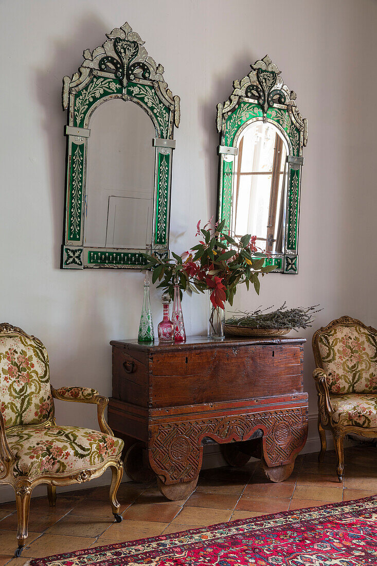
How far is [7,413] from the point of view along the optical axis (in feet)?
9.54

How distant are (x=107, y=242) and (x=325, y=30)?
254cm

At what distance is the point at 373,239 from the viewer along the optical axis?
4.66 meters

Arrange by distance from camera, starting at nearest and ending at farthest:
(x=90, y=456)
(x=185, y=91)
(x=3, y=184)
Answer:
(x=90, y=456) → (x=3, y=184) → (x=185, y=91)

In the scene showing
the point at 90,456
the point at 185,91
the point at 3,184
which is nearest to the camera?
the point at 90,456

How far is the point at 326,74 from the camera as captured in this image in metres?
4.41

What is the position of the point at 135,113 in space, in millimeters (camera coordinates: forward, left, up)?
(3553, 342, 1079)

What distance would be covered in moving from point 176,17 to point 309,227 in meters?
1.81

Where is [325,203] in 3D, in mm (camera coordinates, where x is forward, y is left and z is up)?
(4441, -1093, 635)

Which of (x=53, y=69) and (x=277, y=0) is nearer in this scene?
(x=53, y=69)

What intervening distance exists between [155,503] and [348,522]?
1055 mm

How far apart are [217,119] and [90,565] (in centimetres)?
282

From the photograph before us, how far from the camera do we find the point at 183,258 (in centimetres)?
378

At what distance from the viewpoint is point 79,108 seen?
3334mm

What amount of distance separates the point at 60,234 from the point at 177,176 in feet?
3.01

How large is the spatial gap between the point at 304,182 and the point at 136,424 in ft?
7.54

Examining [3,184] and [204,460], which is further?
[204,460]

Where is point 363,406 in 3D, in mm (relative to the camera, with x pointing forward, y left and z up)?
(3637, -1147, -806)

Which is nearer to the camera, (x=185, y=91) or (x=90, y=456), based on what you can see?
(x=90, y=456)

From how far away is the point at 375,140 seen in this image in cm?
465

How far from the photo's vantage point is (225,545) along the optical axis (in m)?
2.61

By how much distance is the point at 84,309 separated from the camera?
3449 mm

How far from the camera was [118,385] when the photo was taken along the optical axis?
3.43 meters
